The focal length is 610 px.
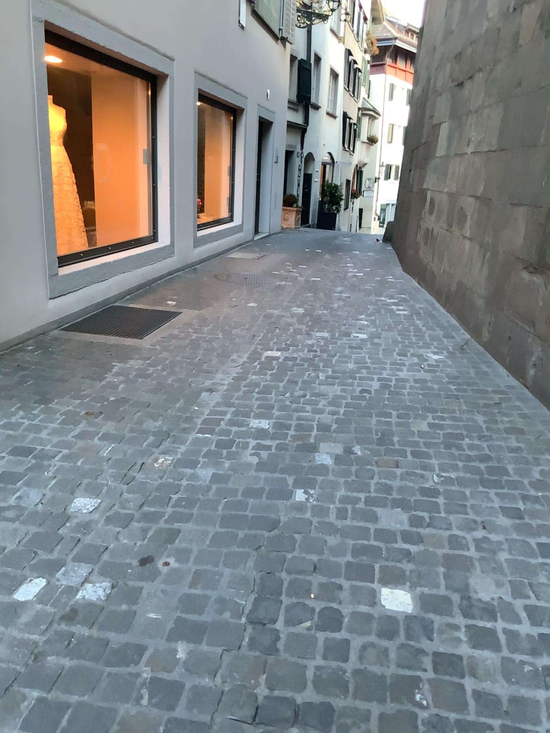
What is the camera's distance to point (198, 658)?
159 cm

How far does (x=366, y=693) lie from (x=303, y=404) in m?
1.89

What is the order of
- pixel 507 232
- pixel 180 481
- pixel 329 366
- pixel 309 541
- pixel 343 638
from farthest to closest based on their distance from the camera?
pixel 507 232
pixel 329 366
pixel 180 481
pixel 309 541
pixel 343 638

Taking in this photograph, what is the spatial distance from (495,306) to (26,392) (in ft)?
10.0

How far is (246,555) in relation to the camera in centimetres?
201

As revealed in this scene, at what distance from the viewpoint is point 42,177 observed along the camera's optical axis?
13.1 ft

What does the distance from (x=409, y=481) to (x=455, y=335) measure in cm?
251

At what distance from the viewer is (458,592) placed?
1830mm

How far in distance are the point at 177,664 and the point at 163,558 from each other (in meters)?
0.46

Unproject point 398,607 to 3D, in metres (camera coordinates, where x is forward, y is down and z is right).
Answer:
(1.77, 0.72, 0.36)

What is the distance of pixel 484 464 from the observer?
2.62 meters

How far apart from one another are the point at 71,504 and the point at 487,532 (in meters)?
1.51

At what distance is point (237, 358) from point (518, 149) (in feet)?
7.67

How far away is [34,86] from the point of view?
383 cm

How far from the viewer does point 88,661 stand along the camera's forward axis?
159 centimetres

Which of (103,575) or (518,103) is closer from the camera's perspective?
(103,575)

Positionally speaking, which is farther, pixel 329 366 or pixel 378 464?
pixel 329 366

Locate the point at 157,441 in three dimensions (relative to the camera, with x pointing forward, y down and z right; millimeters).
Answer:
(2832, 384, -541)

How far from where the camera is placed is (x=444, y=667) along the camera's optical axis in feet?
5.14

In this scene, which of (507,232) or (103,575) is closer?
(103,575)

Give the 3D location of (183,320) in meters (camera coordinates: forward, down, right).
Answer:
(4.95, -0.31, -0.74)

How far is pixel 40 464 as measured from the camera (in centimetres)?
254

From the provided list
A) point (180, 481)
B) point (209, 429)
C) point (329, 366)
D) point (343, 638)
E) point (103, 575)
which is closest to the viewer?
point (343, 638)
